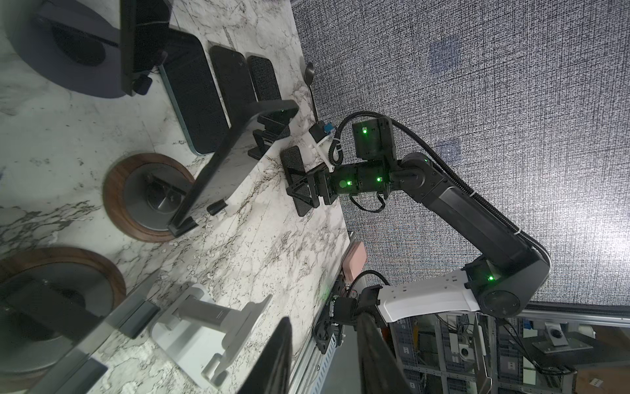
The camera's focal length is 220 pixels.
the depth at point (522, 39), in m? 0.498 m
nearer the camera? point (350, 319) or point (140, 56) Point (140, 56)
Is it the case that point (88, 286) is closer to the camera than point (314, 218)? Reply YES or NO. YES
what is distance of point (468, 70) to the camera
(in m) 0.552 m
I'd like the distance from the camera to point (120, 12). (in m) 0.137 m
